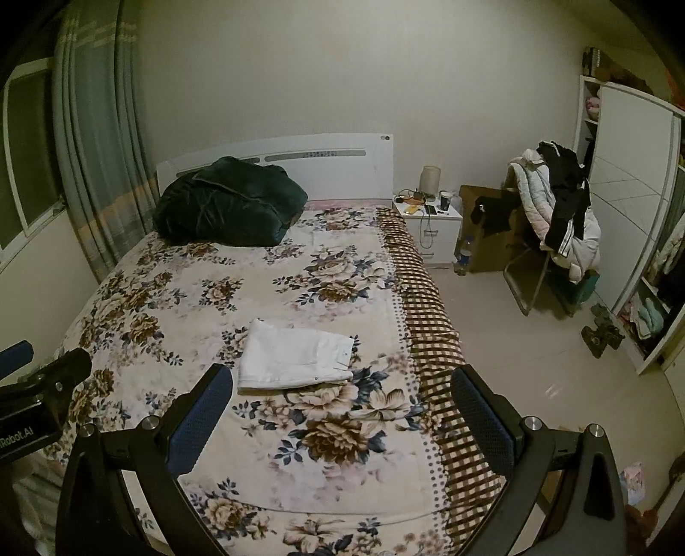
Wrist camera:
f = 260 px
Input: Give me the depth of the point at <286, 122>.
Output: 150.5 centimetres
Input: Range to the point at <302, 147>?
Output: 159.0 centimetres
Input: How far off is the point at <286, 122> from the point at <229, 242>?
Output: 94.3 centimetres
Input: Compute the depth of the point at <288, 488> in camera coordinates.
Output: 47.4 centimetres
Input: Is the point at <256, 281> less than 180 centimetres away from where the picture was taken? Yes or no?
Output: yes
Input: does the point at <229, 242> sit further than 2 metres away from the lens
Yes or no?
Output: no
